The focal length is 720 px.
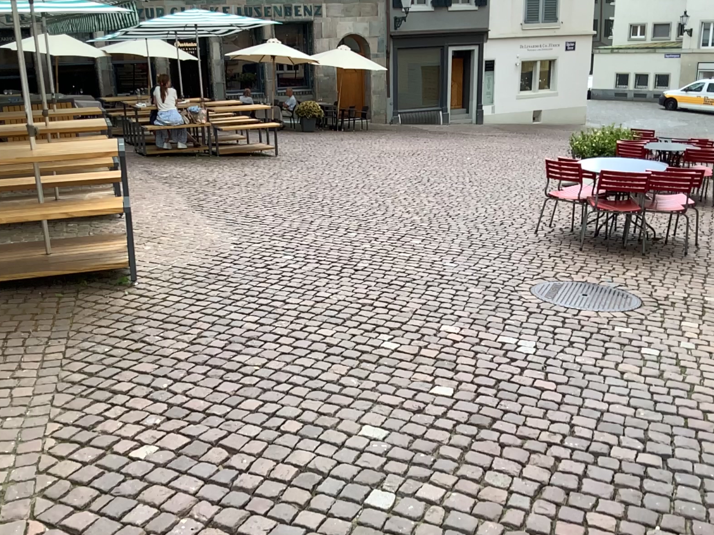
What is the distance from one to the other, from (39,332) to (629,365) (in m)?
3.21

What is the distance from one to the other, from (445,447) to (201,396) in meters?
1.12

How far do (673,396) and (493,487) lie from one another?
1332 millimetres

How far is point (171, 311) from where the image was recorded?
4301 millimetres

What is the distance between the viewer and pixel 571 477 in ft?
8.87

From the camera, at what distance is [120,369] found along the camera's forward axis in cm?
351

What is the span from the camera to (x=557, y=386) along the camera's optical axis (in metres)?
3.52

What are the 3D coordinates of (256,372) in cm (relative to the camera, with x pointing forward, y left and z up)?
(351, 49, -51)

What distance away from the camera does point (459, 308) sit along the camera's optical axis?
4.61 m

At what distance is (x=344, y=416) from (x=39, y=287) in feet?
8.80

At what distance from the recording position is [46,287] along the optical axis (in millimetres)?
4720

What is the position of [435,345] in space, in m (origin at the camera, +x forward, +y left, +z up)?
(3.96, -0.43, -0.43)

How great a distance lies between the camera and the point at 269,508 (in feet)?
8.00

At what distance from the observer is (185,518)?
2373mm

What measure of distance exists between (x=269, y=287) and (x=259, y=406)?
1.66 metres

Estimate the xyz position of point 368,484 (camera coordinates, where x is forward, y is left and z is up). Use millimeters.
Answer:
(2591, -39, -776)

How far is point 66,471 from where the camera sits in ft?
8.63
